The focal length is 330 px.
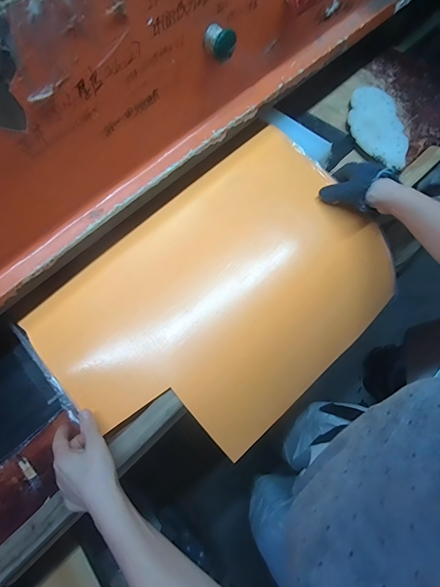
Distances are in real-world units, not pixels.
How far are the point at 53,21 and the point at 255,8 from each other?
0.933 ft

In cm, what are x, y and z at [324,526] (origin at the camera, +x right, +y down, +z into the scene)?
(8.4, 18.6, 26.2)

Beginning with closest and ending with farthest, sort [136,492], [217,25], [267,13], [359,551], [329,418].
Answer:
[359,551] → [217,25] → [267,13] → [329,418] → [136,492]

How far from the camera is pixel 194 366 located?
1.652 ft

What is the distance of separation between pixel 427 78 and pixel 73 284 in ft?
2.86

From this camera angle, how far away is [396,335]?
4.137 feet

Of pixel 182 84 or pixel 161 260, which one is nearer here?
pixel 182 84

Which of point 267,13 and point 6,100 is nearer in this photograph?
point 6,100

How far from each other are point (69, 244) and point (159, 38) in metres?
0.27

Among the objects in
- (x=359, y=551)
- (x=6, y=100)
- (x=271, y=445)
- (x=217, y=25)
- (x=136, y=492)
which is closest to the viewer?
(x=359, y=551)

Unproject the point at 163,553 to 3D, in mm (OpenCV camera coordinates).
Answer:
(-57, 264, 331)

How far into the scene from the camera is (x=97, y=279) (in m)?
0.56

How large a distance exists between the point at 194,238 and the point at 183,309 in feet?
0.55

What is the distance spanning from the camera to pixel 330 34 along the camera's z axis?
59.4 cm

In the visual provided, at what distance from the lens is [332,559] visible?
235mm

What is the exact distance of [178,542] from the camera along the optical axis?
95.8 centimetres

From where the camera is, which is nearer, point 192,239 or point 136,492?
point 192,239

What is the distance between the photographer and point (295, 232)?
0.59m

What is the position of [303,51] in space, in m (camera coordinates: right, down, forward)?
(0.141, -0.409, 0.575)

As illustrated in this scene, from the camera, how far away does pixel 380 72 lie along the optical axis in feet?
2.51

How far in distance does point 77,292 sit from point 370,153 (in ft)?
1.94

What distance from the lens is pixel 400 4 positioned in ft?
2.19

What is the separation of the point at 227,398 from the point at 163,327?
16.6 centimetres
